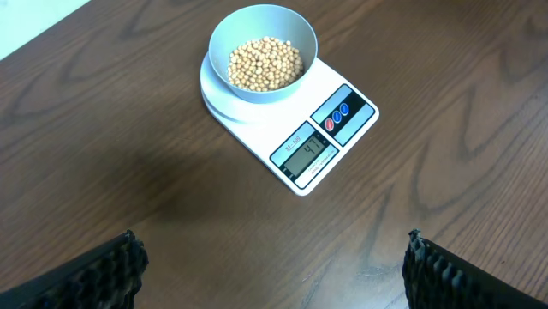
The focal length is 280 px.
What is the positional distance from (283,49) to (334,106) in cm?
9.7

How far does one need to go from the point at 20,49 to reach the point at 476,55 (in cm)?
67.9

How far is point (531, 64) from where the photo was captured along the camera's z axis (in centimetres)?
38.9

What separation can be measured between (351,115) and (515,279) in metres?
0.252

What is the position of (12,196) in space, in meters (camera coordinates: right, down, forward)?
(-0.328, 0.051, 0.343)

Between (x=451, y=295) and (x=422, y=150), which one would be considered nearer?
(x=451, y=295)

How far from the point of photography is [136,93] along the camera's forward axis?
1.271ft

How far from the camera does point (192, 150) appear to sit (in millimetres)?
357

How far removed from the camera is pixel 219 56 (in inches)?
12.79

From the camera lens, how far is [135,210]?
1.092 ft

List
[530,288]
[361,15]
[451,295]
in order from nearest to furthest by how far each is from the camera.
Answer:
[451,295], [530,288], [361,15]

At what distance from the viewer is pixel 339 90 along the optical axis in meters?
0.357

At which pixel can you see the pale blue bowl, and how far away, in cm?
(256, 21), 33.9 cm

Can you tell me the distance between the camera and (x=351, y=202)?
33.0 cm

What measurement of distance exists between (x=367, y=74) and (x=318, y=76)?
0.264 feet

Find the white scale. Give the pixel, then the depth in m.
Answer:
(351,112), 0.351 m

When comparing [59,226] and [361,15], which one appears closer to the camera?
[59,226]

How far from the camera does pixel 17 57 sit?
414mm

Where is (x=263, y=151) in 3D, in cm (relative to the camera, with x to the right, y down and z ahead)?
(-1.5, -0.4, 33.0)
